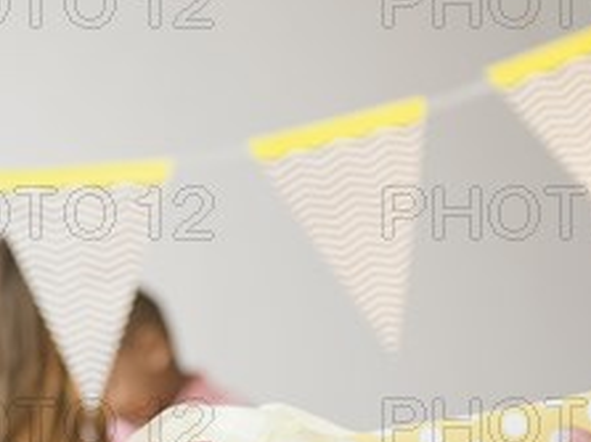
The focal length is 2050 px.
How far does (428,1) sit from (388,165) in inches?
102

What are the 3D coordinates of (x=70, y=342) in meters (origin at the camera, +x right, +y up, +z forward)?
(-0.26, -0.14, 2.36)

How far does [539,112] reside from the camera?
196 centimetres

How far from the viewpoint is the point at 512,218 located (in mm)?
4813

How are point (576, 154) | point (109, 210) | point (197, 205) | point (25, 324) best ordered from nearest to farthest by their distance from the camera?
point (576, 154)
point (109, 210)
point (25, 324)
point (197, 205)

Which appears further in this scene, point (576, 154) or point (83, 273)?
point (83, 273)

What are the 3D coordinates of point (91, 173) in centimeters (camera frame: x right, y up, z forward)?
(-22, 5, 224)

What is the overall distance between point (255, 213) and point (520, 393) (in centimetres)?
74

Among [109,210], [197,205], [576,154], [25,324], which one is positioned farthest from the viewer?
[197,205]

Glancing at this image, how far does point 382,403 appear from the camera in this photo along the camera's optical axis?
183 inches

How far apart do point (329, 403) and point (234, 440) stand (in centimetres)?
344

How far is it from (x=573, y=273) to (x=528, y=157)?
0.95ft

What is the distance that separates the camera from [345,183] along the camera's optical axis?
7.23 ft

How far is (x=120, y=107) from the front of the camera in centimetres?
460

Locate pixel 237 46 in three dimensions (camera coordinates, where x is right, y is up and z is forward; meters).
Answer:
(-0.13, 0.40, 4.66)

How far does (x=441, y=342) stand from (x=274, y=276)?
0.42m

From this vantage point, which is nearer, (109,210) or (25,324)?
(109,210)

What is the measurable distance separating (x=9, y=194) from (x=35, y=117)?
218 centimetres

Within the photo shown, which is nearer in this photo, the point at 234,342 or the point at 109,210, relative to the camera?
the point at 109,210

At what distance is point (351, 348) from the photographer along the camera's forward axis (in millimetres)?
4671

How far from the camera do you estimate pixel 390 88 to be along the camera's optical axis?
4.71m

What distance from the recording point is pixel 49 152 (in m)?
4.59

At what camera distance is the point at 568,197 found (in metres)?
4.83
